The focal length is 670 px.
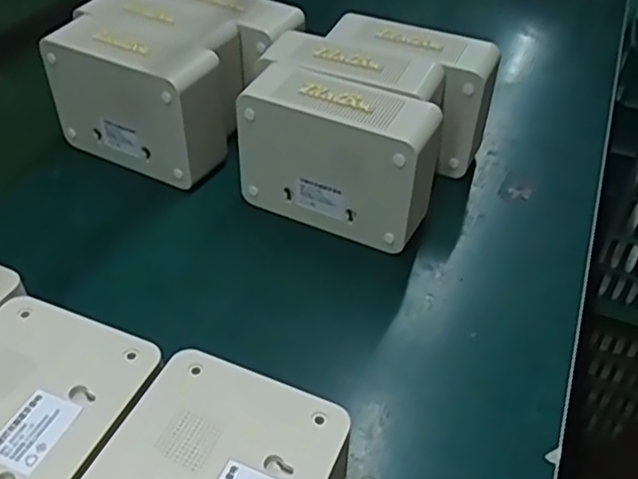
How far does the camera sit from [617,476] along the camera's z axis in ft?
3.471

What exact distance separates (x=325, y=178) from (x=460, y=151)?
0.134 m

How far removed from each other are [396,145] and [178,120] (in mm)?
171

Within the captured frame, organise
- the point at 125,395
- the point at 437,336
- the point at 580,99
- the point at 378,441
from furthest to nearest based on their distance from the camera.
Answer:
the point at 580,99
the point at 437,336
the point at 378,441
the point at 125,395

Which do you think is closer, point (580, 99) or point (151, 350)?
point (151, 350)

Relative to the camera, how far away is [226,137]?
0.564 metres

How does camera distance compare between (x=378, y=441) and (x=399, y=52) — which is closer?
(x=378, y=441)

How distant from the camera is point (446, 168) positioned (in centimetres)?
56.1

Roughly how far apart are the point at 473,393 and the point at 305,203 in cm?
18.7

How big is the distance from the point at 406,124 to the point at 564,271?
16.6 cm

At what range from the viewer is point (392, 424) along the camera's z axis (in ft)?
1.294

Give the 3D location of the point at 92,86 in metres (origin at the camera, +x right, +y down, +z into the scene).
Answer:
(-0.177, -0.120, 0.521)

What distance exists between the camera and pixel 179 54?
1.660ft

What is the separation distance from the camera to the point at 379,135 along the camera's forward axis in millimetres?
436

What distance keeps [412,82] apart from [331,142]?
103 mm

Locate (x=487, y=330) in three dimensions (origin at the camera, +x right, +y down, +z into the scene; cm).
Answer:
(11.2, 6.1, 44.5)

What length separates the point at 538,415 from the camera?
40.0 centimetres

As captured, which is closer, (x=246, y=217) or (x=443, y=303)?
(x=443, y=303)

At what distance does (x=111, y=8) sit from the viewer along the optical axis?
21.70 inches

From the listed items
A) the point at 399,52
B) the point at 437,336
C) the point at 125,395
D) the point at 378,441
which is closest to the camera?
the point at 125,395

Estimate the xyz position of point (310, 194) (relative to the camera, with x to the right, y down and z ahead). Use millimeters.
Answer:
(-7, -33, 499)

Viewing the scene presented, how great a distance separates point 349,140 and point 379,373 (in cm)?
15.5

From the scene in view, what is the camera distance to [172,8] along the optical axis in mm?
558
